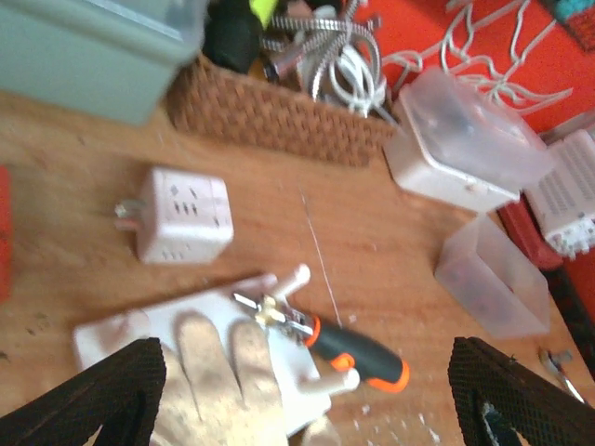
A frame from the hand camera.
| farther one between the spot at (134, 54) and the spot at (451, 398) | The spot at (451, 398). |
| camera depth of the spot at (131, 396) | 8 centimeters. |
| range to the spot at (4, 302) | 22 centimeters. |
| deeper of the spot at (276, 162) and the spot at (80, 123) | The spot at (276, 162). |
| distance from camera to the spot at (273, 20) | 37 centimeters. |
